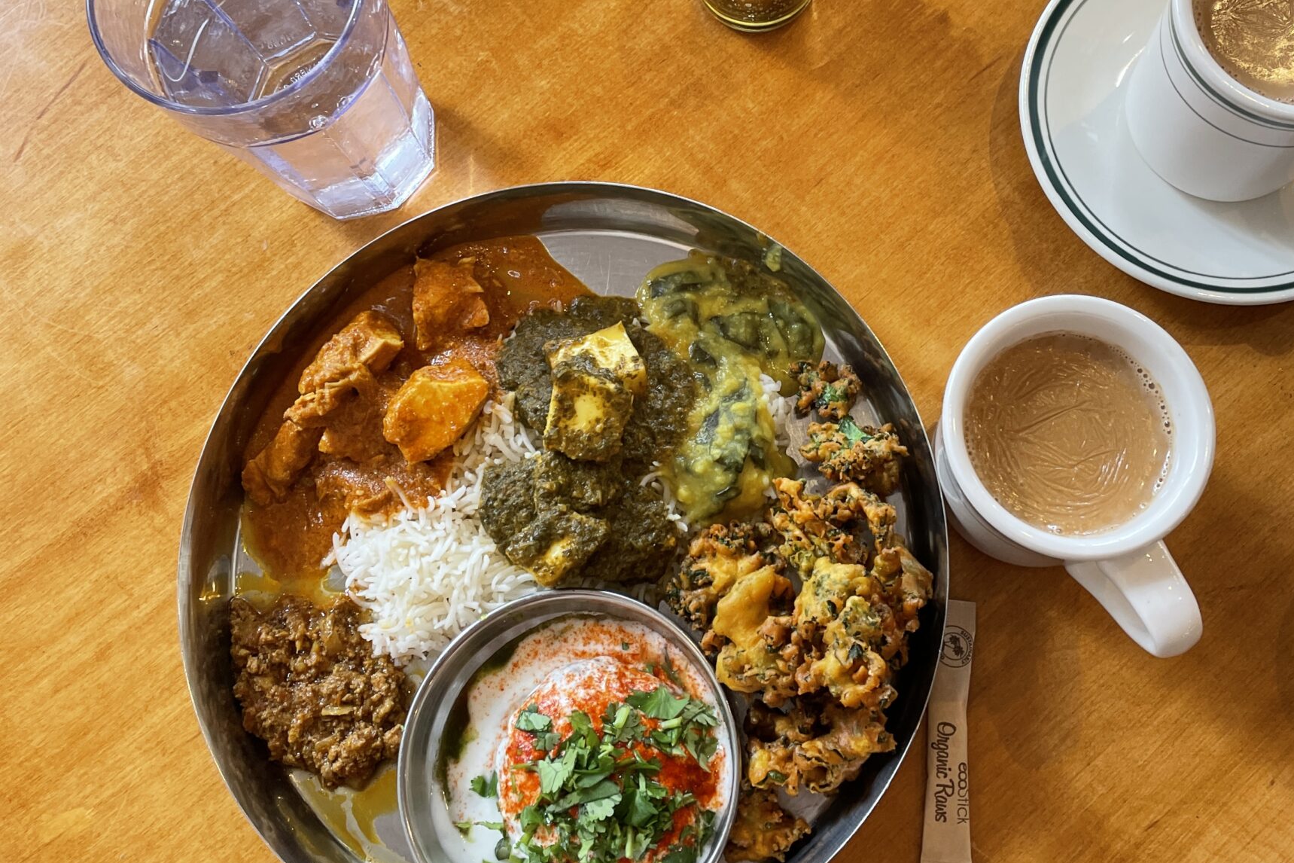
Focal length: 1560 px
Operator: Which of the silver round plate at x=218, y=553 and the white ceramic mug at x=1118, y=547 is the camera farther from?
Robot: the silver round plate
Operator: what is distance of the small steel chutney bowl at x=432, y=773 to the camera
Roughly is fine. Write numbers in words.
Robot: fifty-four centimetres
Operator: distance the silver round plate at x=218, y=553 and the white ceramic mug at x=1118, y=547
Roughly is fine. Write numbers in words.
Robot: thirty-two centimetres
Operator: Report the depth value at pixel x=824, y=141. Roughly is fine. Write numbers in words.
Robot: sixty-one centimetres
Operator: Compute the norm of the vector from pixel x=824, y=141 to the small steel chutney bowl at x=432, y=773. Roughly is fine. Write numbers in words.
Robot: twenty-seven centimetres
Operator: Please report the distance between the lens and pixel x=1113, y=203. Roughly is fine. Write numbers in words.
Robot: fifty-eight centimetres
Operator: Where along the depth axis is pixel x=446, y=528, counting from the camera? Roughly is fine. Write numbers in words.
Robot: fifty-seven centimetres
Operator: Report the depth value at pixel x=19, y=788. Roughly is fine. Write numbers in words.
Robot: fifty-six centimetres
